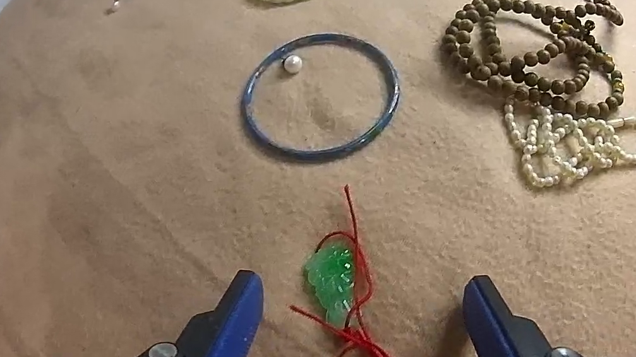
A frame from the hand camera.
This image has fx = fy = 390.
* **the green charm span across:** 0.015 m
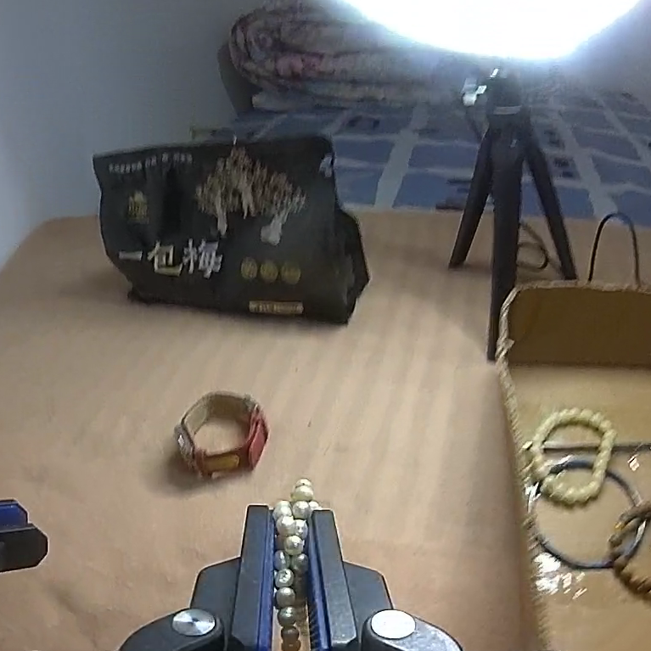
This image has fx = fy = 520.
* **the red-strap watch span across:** 0.058 m
